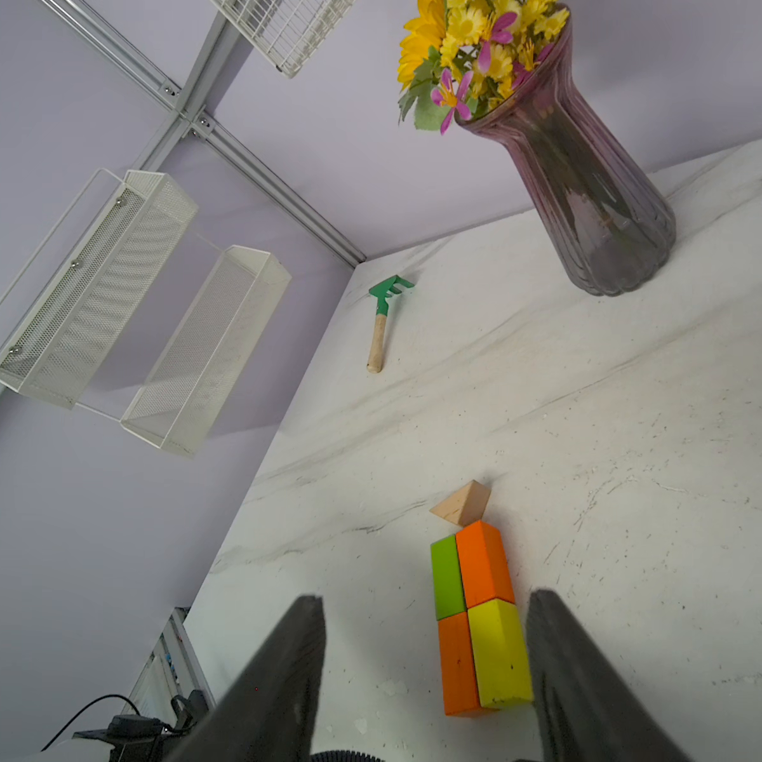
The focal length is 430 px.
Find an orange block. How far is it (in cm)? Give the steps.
Location: (481, 546)
Edges: (460, 569), (506, 560)
Span in pixels = sqrt((506 - 460)^2 + (569 - 560)^2) = 47 px
Real span ≈ 3.9 cm
Distance = focal length * real span / span in pixels = 430 * 3.9 / 47 = 35.7 cm
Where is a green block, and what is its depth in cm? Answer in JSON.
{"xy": [447, 569], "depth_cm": 37.2}
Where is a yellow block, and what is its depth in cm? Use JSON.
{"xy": [498, 641], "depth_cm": 31.3}
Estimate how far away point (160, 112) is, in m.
0.722
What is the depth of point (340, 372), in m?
0.752
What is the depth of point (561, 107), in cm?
30.8
